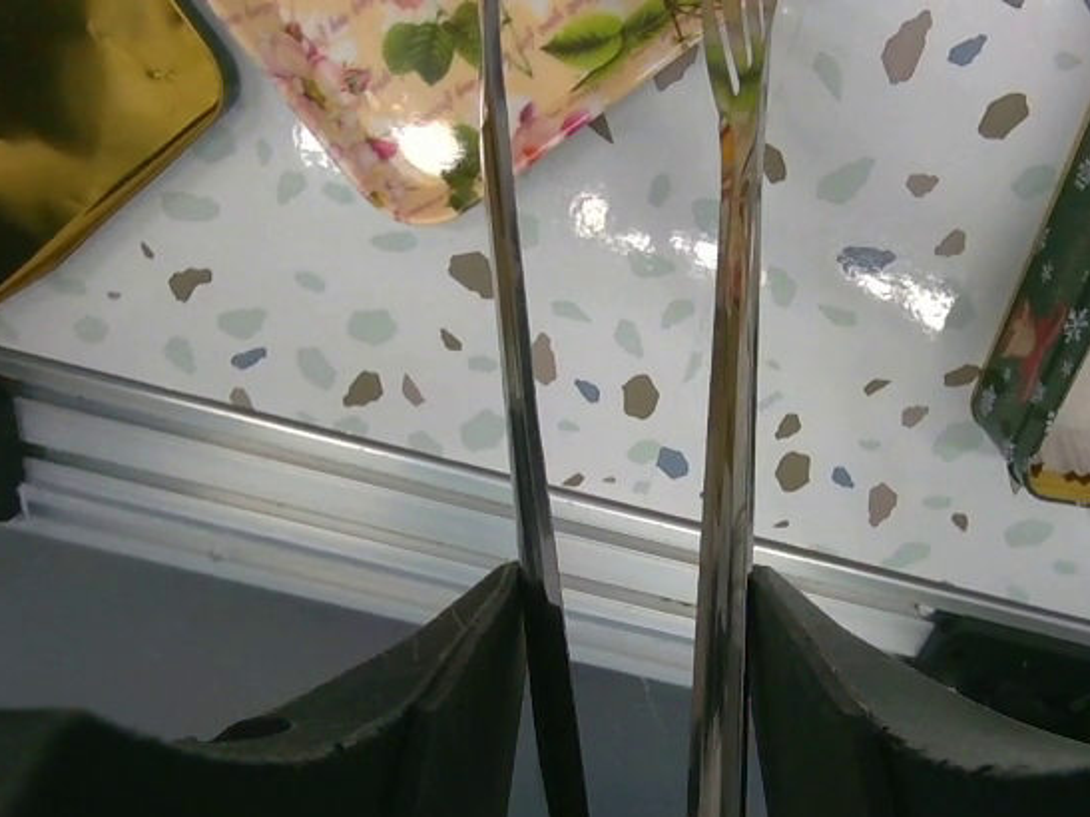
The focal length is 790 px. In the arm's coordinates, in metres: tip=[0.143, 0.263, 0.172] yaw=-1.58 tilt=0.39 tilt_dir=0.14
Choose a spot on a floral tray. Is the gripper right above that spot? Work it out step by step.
Floral tray: pixel (377, 74)
Spot straight below the gripper: (667, 332)
Error right in the picture ≈ -0.094 m
Error up in the picture ≈ 0.086 m
Picture right, in the arm's axes = (cos(yaw), sin(yaw)) = (cos(-1.58), sin(-1.58)) = (-0.009, -1.000)
Picture up, in the arm's axes = (-sin(yaw), cos(yaw)) = (1.000, -0.009)
Move = error right × picture right + error up × picture up = -0.094 × (-0.009, -1.000) + 0.086 × (1.000, -0.009) = (0.087, 0.093) m
New position = tip + move = (0.143, 0.263) + (0.087, 0.093) = (0.230, 0.356) m
Distance to move = √(0.087² + 0.093²) = 0.127 m
Lined up (within 0.02 m)? 0.127 ≥ 0.02, so no
